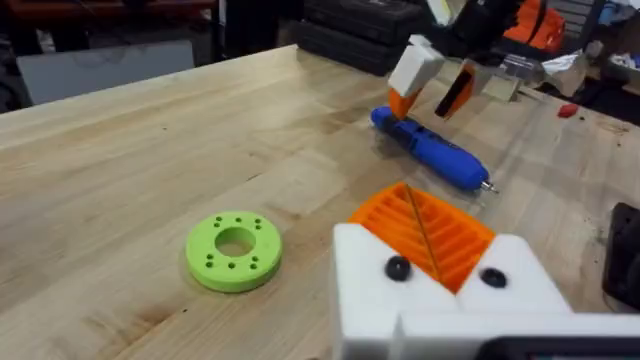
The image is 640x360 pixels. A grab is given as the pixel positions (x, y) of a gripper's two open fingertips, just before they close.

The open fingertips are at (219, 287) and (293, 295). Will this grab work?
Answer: No

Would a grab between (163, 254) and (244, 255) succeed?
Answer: Yes

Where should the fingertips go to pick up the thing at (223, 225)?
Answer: [[235, 253], [290, 251]]

